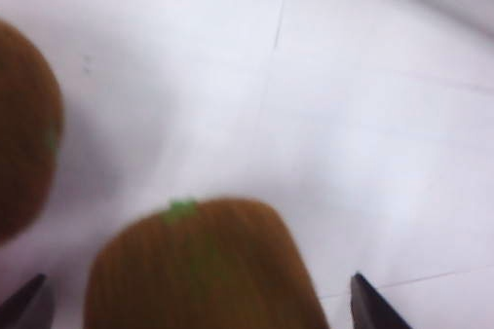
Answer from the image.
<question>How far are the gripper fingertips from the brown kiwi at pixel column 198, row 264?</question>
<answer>5 mm</answer>
